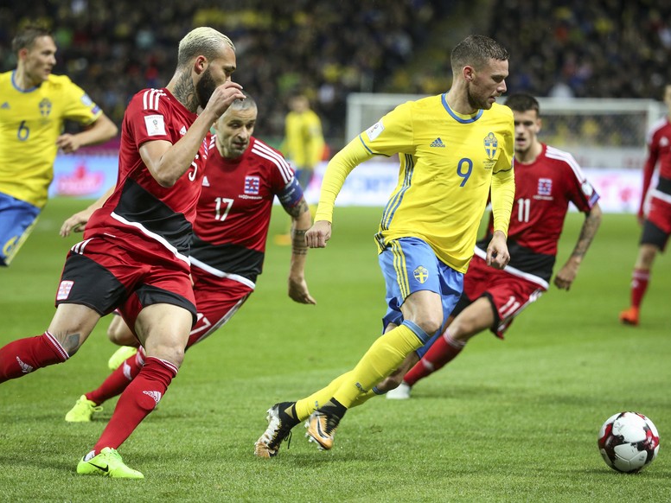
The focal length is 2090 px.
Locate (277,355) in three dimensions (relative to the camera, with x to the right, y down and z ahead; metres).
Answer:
(-0.51, 0.92, 18.43)

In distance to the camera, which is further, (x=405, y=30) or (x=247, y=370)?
(x=405, y=30)

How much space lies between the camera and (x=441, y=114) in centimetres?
1156

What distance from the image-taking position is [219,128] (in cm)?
1314

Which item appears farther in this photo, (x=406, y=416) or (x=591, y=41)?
(x=591, y=41)

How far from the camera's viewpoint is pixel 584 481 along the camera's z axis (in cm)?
1022

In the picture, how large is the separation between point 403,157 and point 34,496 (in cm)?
372

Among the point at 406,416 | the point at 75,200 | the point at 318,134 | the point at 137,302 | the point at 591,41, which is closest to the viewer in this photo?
the point at 137,302

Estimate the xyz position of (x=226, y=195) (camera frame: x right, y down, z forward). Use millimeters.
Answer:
(-681, -350, 13091)

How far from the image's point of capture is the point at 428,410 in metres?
14.1

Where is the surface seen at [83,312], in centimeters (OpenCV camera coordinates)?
(-118, 29, 981)

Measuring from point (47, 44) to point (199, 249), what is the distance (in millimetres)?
3814

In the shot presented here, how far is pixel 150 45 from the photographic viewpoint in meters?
70.1

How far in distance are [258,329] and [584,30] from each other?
45950 mm

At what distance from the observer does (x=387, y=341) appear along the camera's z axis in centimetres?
1083

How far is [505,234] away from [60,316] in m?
3.17

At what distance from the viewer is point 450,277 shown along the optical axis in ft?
38.3

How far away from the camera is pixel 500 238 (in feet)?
38.4

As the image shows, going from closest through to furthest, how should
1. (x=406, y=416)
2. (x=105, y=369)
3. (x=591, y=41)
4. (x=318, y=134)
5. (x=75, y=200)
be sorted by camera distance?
(x=406, y=416), (x=105, y=369), (x=318, y=134), (x=75, y=200), (x=591, y=41)

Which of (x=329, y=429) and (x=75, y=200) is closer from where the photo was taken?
(x=329, y=429)

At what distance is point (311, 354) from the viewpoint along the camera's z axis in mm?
18580

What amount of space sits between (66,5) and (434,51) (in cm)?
1312

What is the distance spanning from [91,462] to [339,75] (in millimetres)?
57988
